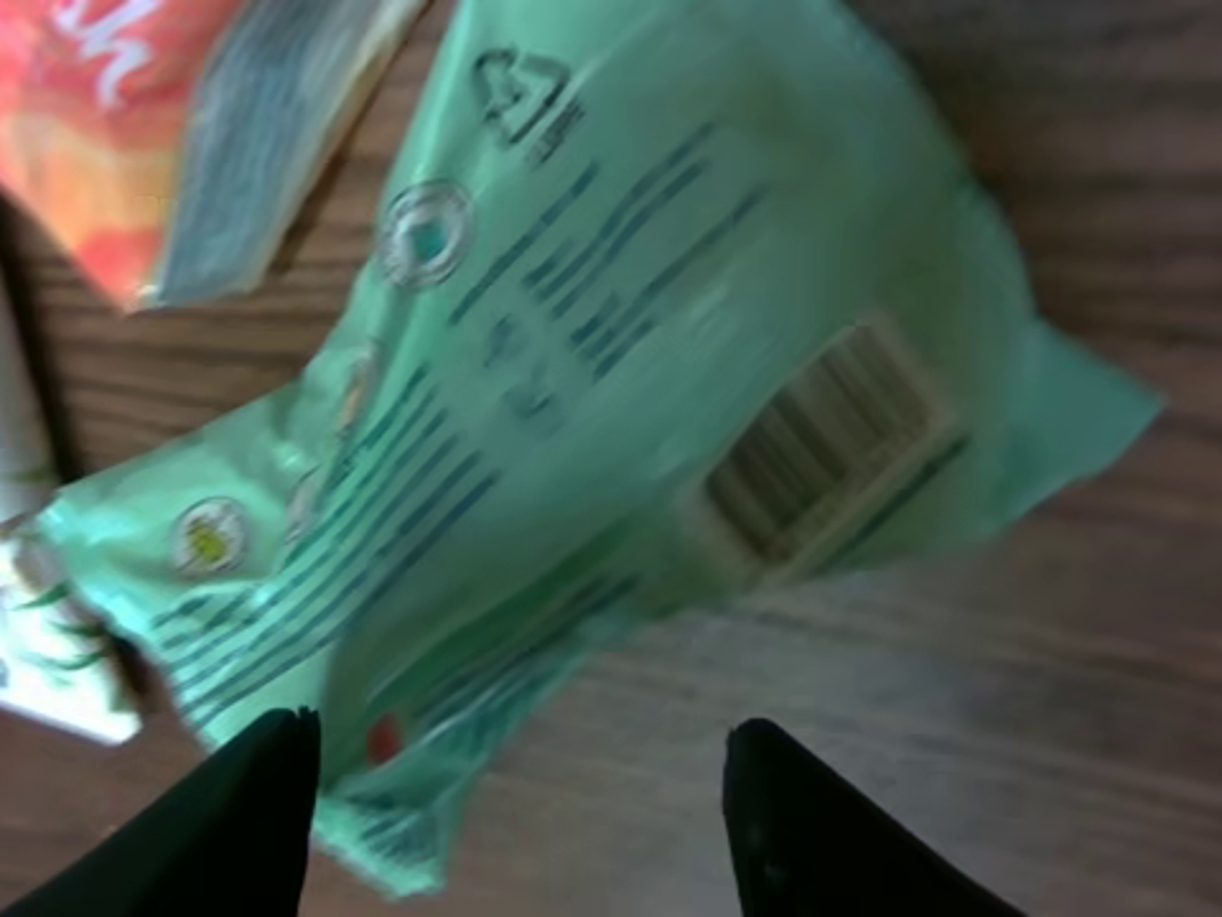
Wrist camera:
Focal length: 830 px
Query: which way does the barcode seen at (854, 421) need to move to get to the package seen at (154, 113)? left or right?
Result: left
Query: Assuming the package stays put, should the barcode be carried down or up in the picture to reach it?
Result: up
